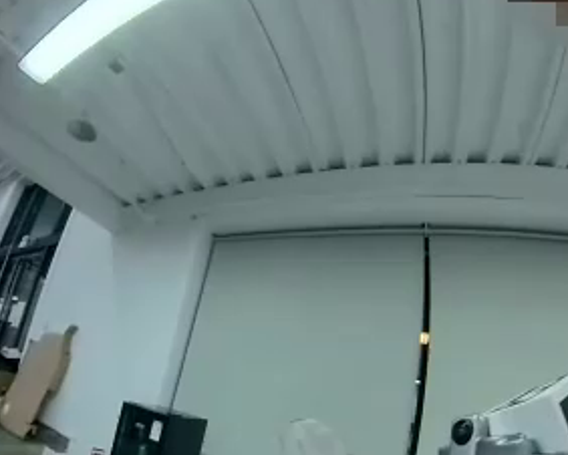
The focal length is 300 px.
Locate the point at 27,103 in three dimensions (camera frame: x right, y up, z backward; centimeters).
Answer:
(-185.6, 111.0, -188.5)

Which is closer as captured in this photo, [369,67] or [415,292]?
[369,67]

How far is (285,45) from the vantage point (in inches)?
64.72

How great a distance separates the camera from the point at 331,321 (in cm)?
211.3

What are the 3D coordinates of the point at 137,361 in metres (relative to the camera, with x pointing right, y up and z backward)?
(-1.192, -1.070, -2.137)

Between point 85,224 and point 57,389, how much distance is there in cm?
213.5

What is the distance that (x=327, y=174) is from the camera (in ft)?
8.066

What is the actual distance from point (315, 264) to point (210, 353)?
42.70 inches

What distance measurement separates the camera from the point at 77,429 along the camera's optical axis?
1.873 m

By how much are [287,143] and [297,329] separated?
1327 millimetres

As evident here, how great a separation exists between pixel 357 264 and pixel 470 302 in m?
0.819

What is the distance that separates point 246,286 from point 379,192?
1233 mm

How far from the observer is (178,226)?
2.843 m

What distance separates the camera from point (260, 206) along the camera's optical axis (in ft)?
8.289

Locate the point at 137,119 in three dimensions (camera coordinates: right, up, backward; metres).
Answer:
(-1.015, 0.842, -2.125)

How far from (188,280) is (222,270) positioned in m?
0.319

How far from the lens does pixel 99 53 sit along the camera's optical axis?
1.634 metres

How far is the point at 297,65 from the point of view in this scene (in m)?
1.745

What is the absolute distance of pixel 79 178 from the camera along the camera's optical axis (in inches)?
104.17

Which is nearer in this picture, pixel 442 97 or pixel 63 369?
pixel 442 97
